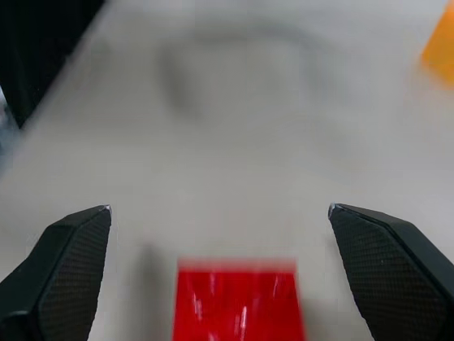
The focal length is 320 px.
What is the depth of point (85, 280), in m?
0.078
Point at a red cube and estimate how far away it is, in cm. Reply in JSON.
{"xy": [240, 321], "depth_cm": 8.4}
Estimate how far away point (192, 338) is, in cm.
8.2
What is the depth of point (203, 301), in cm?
8.8
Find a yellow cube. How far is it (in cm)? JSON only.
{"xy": [441, 34], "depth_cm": 18.0}
